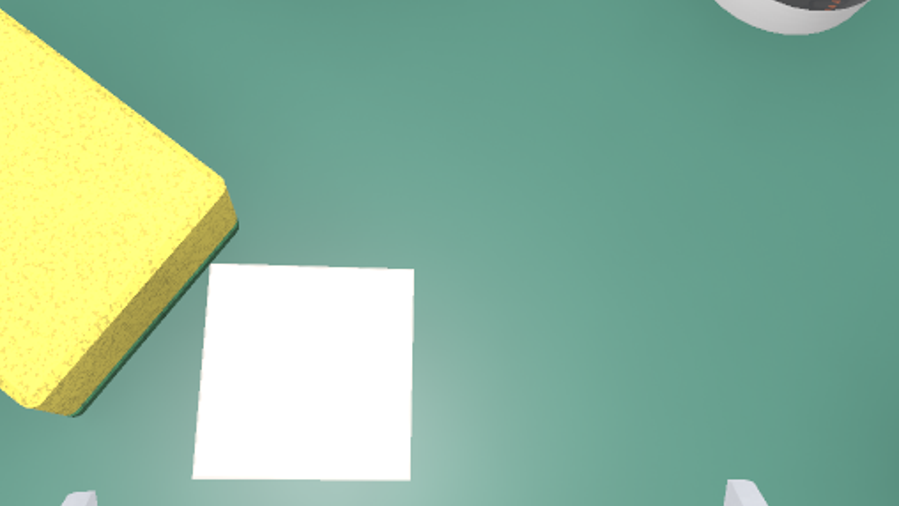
Is the sponge at pixel (29, 197) left or right of the gripper, and by how much? A rough figure will do. Spell it out.
left seventy-five millimetres
How far forward is the sponge at pixel (29, 197), measured from the fingertips along where the gripper points? A rough figure will do. Spell it out.
forty-eight millimetres
fingertips to the block at pixel (307, 374), forward component along the gripper's axis only? A rough figure will do. Spell it out.
twenty-six millimetres
How far ahead of the fingertips is pixel (682, 9), measured along the gripper's pointing direction? A rough figure will do. Spell it out.
one hundred twenty-eight millimetres
Compared with the jaws, is the block at pixel (307, 374) on the left or the right?
left
can u tell if pixel (682, 9) is left or right of gripper
right
